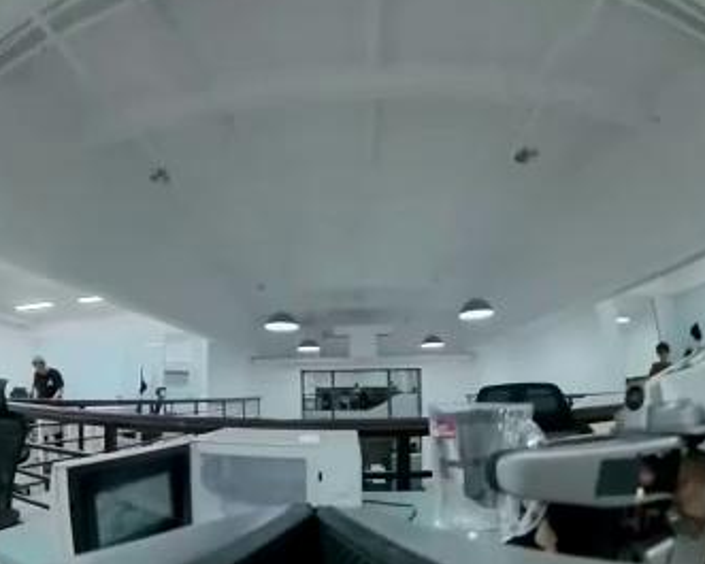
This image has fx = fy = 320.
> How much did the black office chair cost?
The photo can't show what the chair cost.
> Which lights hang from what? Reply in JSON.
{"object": "dome-shaped lamps", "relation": "hanging under", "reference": "ceiling"}
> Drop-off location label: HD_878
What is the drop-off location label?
HD_878
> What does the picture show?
A wide-angle view of a bright white room with hanging lamps, dark railings, a white microwave-like appliance, a clear plastic-looking item, a robot-like arm and people in the background.
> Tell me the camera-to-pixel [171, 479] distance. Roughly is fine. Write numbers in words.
Five hundred eighty-two millimetres
